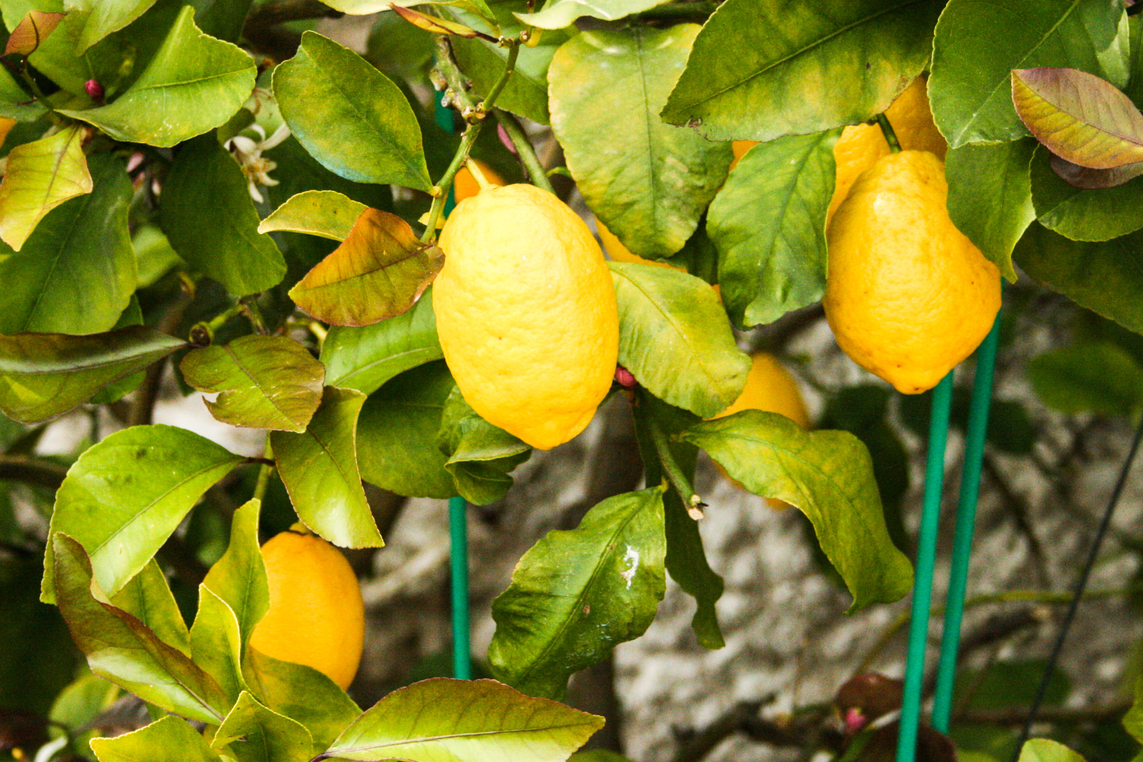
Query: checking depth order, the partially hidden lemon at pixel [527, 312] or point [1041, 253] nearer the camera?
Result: The partially hidden lemon at pixel [527, 312].
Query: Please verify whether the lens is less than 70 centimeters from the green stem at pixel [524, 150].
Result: Yes.
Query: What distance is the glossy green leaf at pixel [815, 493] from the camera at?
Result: 55.7 centimeters.
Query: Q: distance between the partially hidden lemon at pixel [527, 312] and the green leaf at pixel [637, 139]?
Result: 8.3 centimeters.
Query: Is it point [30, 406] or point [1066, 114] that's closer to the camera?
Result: Point [1066, 114].
